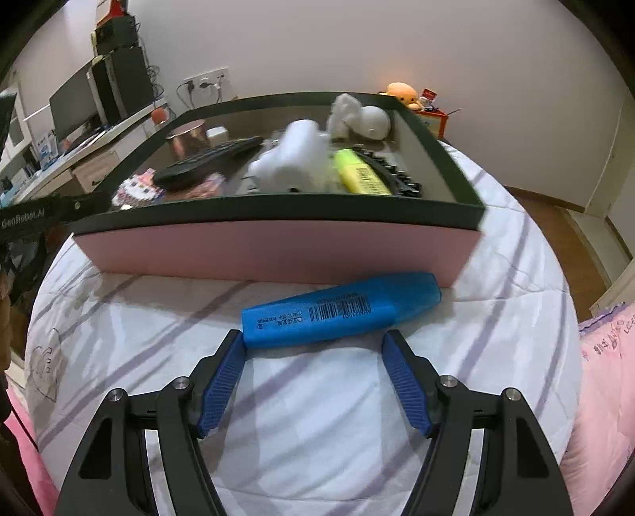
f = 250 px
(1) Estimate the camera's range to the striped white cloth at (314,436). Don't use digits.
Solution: nine centimetres
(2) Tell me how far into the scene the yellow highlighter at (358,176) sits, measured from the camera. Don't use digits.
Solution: seventeen centimetres
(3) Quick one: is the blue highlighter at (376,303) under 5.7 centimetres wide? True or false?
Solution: true
